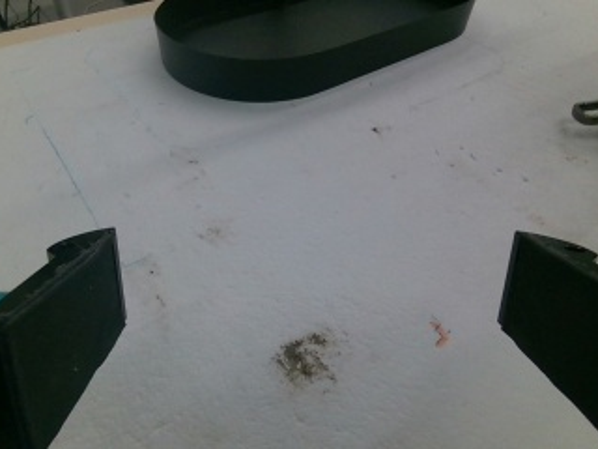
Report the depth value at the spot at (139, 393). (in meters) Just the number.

0.140

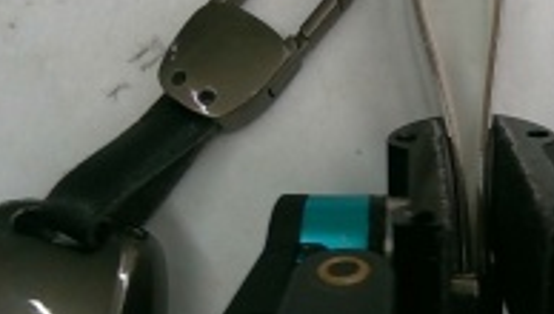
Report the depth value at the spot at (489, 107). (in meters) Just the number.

0.102

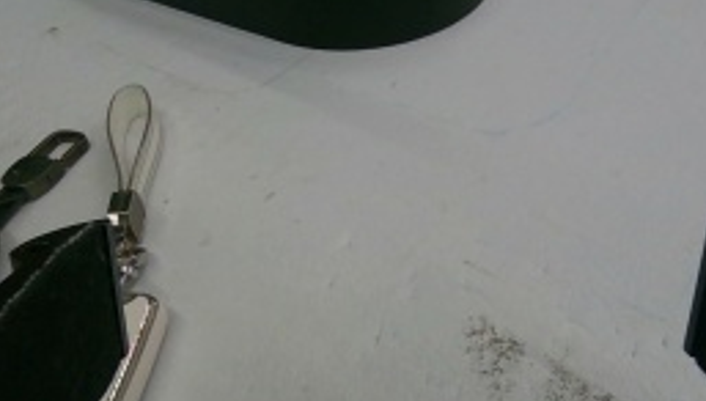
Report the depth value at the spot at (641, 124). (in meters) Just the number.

0.251

